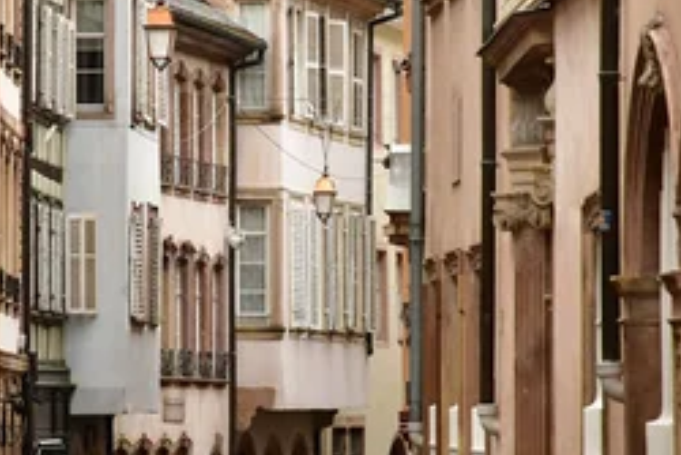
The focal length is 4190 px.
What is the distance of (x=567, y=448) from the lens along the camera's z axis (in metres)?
24.9

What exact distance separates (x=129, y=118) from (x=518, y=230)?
109ft

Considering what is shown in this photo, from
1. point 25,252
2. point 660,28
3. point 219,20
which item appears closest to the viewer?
point 660,28

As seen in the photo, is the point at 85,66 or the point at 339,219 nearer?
the point at 85,66

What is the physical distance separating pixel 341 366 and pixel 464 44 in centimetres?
4647

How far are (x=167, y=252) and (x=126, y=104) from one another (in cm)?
893

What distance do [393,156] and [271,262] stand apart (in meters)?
28.4

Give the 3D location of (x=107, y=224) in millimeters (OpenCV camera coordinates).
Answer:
(-3367, -40, 60569)

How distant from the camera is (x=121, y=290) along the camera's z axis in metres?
60.3

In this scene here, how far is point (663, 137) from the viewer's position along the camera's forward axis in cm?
2098

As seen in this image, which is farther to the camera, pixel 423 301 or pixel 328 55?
pixel 328 55

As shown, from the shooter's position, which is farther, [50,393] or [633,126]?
[50,393]

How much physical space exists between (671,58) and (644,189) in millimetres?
1372

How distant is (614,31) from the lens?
2175 centimetres

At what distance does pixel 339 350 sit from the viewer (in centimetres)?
7818

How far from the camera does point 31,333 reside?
185ft

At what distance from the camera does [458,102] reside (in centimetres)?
3236

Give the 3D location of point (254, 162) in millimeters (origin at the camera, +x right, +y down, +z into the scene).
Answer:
(-1555, -1185, 76016)

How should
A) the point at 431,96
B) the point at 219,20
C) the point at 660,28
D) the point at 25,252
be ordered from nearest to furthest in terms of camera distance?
the point at 660,28, the point at 431,96, the point at 25,252, the point at 219,20

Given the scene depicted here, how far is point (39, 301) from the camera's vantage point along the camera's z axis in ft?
188

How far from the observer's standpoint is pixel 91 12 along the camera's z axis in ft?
199

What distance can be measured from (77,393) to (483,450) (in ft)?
96.9

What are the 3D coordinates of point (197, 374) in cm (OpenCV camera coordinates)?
(-244, 251, 7151)
